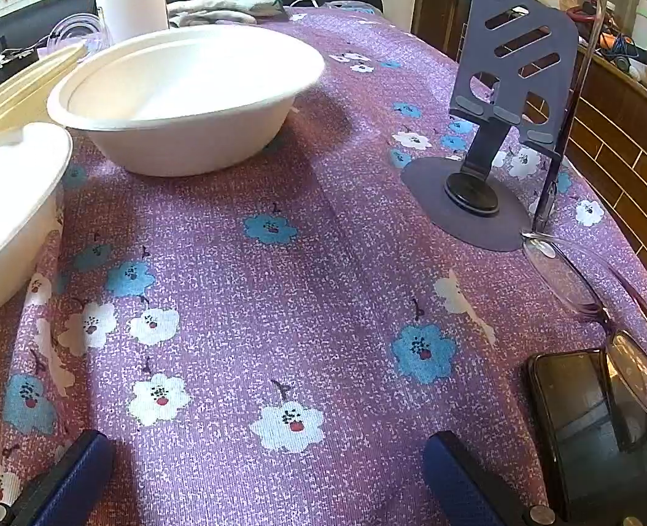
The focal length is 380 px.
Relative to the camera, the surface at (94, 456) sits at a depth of 0.079 m.
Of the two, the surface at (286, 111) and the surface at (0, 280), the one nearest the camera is the surface at (0, 280).
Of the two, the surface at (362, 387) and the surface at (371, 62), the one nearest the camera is the surface at (362, 387).
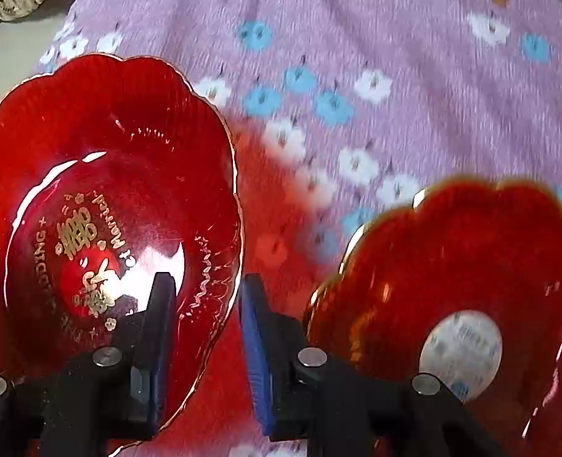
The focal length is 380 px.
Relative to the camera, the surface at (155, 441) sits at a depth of 0.180 m.
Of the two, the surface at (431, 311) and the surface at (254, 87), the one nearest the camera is the surface at (431, 311).
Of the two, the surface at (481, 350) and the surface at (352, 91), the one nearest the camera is the surface at (481, 350).
